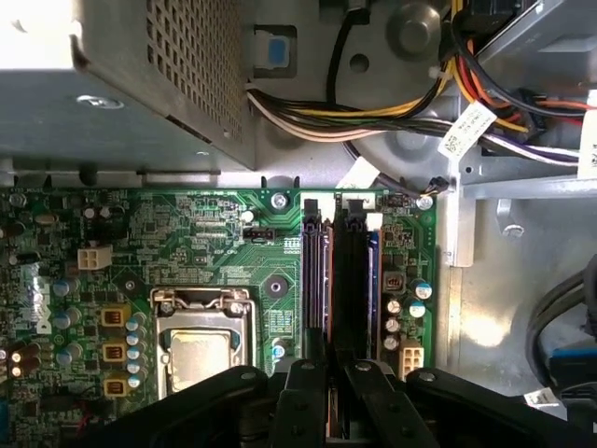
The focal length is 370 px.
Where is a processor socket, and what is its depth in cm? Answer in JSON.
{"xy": [206, 336], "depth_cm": 18.6}
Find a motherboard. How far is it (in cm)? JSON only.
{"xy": [137, 293], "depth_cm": 18.9}
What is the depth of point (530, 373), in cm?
20.6
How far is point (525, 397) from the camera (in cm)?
18.6
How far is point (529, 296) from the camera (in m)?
0.204
